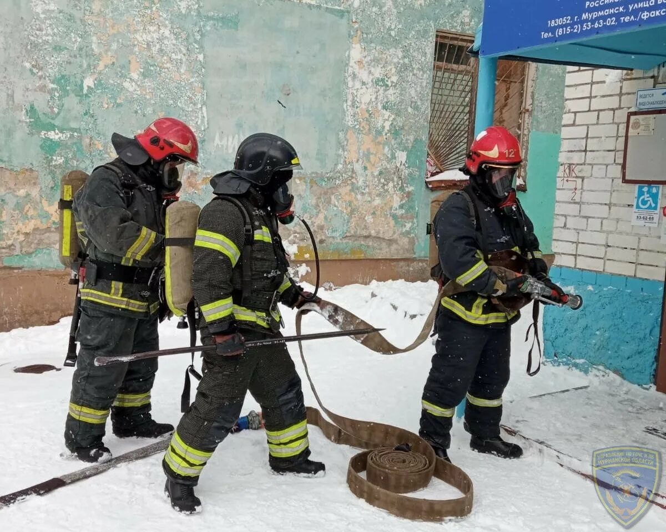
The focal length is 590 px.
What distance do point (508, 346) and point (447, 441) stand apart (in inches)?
28.2

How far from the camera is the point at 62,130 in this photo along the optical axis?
6074mm

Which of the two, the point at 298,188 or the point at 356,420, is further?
the point at 298,188

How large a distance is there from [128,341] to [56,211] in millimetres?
3259

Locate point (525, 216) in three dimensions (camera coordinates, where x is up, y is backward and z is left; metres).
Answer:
(0.32, -3.85, -1.25)

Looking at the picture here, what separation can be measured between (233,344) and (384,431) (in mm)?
1447

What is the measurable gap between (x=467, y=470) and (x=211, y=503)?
1.54m

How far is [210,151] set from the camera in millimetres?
6871

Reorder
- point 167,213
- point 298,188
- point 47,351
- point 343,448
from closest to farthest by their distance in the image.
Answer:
1. point 167,213
2. point 343,448
3. point 47,351
4. point 298,188

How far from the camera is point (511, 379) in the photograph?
5.16 meters

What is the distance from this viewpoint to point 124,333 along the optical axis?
11.7ft

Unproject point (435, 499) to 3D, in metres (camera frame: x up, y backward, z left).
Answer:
(-1.28, -3.26, -0.56)

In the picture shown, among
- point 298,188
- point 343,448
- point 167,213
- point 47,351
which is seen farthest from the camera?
point 298,188

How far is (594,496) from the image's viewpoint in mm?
3318

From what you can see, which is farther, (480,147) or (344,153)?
(344,153)

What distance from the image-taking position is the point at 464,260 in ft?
11.0

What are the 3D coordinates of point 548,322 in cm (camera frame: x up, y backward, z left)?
(-52, -541, -197)

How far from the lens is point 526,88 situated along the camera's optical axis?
366 inches

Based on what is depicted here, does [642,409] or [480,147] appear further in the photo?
[642,409]

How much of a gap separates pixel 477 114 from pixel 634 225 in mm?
1686

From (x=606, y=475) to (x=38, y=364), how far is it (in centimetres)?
469

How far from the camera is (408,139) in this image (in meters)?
8.08

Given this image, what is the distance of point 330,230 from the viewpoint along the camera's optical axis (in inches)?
303
